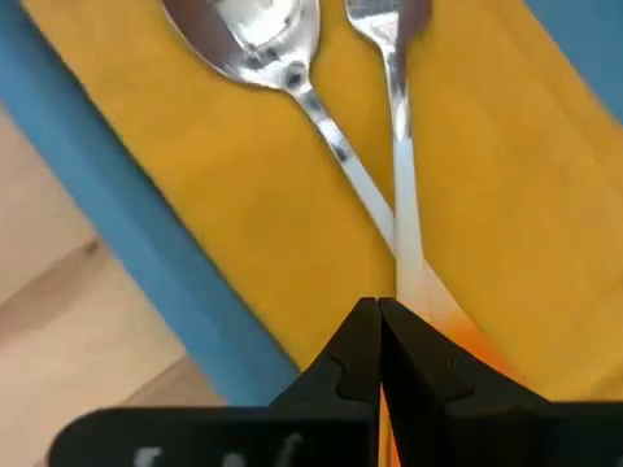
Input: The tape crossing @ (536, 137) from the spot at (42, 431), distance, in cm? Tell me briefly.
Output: No tape crossing in view, so I can't say.
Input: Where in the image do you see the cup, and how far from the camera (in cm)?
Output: I can't spot any cup.
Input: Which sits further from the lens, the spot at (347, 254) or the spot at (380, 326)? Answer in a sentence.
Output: As for the spot at (380, 326) and the spot at (347, 254), the farther away is the spot at (347, 254).
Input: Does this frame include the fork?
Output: yes
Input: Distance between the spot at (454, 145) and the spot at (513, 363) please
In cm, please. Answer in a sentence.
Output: The estimated distance from the spot at (513, 363) to the spot at (454, 145) is 7.4 cm.
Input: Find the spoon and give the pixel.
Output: (245, 31)
